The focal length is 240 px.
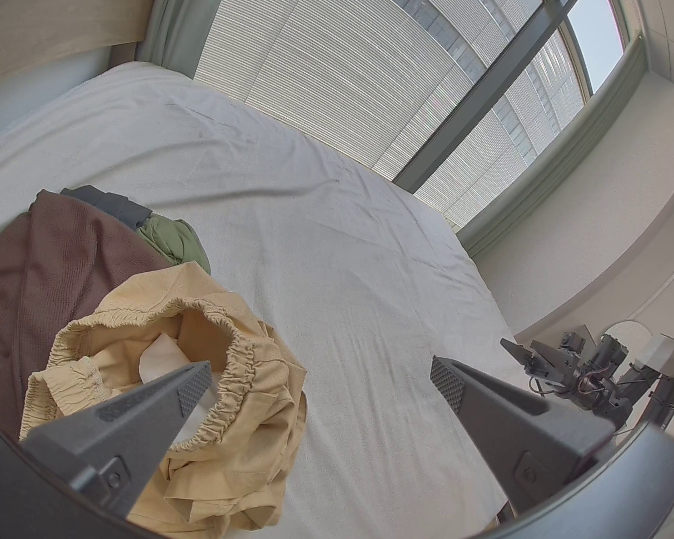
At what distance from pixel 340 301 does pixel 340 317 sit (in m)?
0.036

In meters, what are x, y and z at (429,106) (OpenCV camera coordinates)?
(0.539, -0.899, 1.096)

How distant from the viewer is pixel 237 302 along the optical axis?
0.203 m

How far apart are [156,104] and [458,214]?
190.6 cm

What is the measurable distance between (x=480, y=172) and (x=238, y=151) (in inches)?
62.02

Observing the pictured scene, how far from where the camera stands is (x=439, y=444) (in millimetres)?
384

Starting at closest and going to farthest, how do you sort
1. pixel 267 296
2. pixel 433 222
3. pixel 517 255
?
pixel 267 296 < pixel 433 222 < pixel 517 255

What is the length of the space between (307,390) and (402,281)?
425 mm

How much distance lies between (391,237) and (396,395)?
517mm

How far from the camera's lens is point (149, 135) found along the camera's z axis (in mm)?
373

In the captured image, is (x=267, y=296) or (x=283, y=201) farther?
(x=283, y=201)

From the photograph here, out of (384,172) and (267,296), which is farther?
(384,172)

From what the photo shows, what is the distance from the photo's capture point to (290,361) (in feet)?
0.826

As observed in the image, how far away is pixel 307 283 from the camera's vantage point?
0.431 m

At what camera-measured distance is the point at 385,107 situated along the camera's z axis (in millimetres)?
1063

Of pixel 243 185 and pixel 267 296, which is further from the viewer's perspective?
pixel 243 185

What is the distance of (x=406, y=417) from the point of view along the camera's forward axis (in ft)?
1.261

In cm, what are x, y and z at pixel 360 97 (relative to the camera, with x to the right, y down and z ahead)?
(13.2, -85.2, 99.7)

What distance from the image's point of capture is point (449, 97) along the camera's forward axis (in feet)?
3.507

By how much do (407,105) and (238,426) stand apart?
56.47 inches

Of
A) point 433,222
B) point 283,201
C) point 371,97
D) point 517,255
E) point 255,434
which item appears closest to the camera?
point 255,434

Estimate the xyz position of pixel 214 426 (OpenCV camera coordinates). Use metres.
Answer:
(-0.070, 0.094, 0.115)

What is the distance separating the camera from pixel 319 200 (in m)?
0.638
